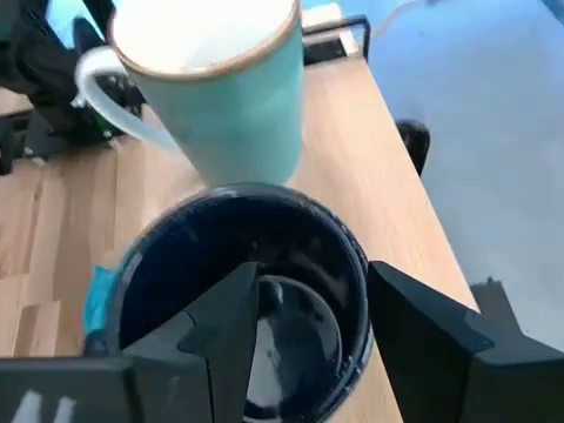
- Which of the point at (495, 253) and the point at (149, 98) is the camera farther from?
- the point at (495, 253)
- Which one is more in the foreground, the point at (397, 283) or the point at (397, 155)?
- the point at (397, 283)
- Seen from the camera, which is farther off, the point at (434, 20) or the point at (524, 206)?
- the point at (434, 20)
